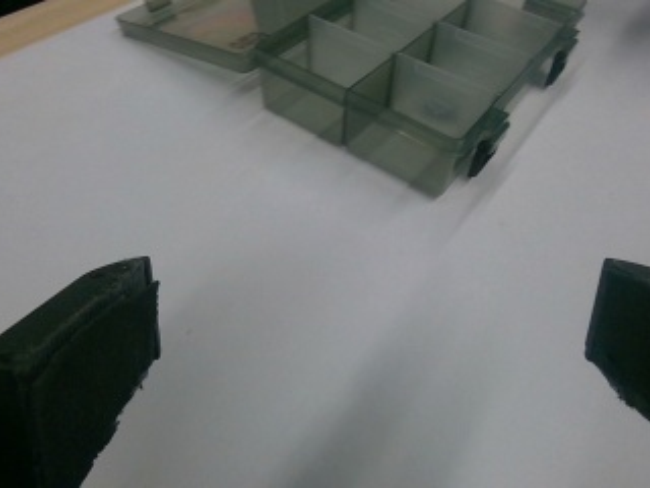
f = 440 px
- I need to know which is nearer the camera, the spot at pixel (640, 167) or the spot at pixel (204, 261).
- the spot at pixel (204, 261)
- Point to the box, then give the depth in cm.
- (421, 70), 24.4 cm
